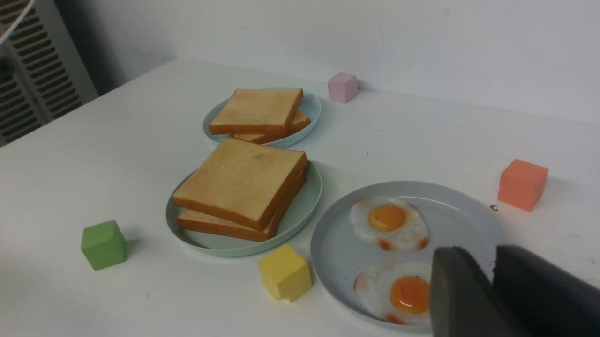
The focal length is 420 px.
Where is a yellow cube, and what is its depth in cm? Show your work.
Position in the image: (284, 270)
Edges: (271, 253), (299, 295)
Size in the image = √((299 − 271)² + (295 − 253)²) = 50 px
Real size ≈ 4.8 cm
Distance = focal length × real size ÷ size in the image = 420 × 4.8 ÷ 50 = 40.3 cm
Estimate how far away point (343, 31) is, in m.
0.68
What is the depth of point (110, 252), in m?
0.46
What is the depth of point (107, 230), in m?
0.47
